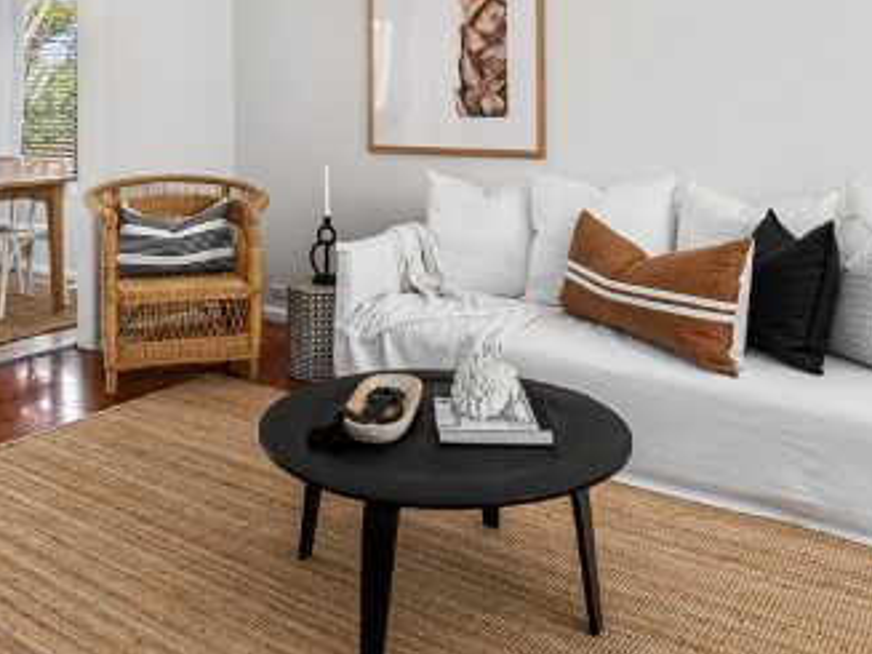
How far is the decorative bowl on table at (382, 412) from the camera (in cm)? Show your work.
Endpoints: (343, 407), (419, 407)
Physical size ≈ 17.3 cm
Size in pixels = 419 − 343 = 76 px
Focal length ≈ 980 px
Depth = focal length × physical size ÷ size in pixels = 980 × 17.3 ÷ 76 = 223.1 cm
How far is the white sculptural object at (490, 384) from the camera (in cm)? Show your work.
Endpoints: (450, 386), (521, 385)
Physical size ≈ 16.4 cm
Size in pixels = √((521 − 450)² + (386 − 385)²) = 71 px
Depth = focal length × physical size ÷ size in pixels = 980 × 16.4 ÷ 71 = 226.4 cm
